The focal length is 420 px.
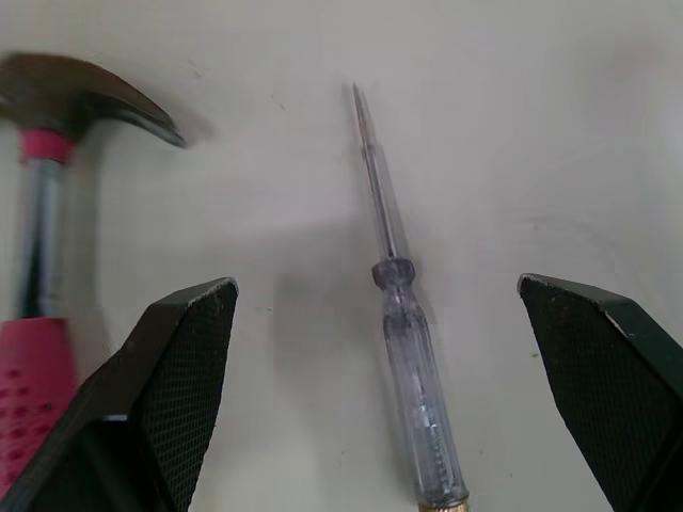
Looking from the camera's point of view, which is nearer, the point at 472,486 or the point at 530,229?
the point at 472,486

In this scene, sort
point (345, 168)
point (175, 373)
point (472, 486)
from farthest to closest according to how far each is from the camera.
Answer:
point (345, 168) → point (472, 486) → point (175, 373)

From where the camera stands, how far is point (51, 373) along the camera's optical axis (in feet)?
0.345

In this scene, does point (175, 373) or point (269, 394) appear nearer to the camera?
point (175, 373)

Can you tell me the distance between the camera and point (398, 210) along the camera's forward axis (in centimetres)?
13.0

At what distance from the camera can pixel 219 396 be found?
8.6cm

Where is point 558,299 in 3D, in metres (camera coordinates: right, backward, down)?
(0.044, -0.085, 0.008)

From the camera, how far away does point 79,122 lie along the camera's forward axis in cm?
12.2

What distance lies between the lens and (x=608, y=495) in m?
0.068

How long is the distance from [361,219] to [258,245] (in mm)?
32

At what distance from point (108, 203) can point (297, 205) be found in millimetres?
55

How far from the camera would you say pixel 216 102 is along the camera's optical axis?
13.2cm

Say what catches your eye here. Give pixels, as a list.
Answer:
- clear-handled screwdriver (416,363)

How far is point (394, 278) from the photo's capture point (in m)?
0.124

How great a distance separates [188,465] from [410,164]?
0.103 meters

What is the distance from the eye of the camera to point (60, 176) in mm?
118

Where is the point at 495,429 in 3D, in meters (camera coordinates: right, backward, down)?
(0.042, -0.114, 0.047)
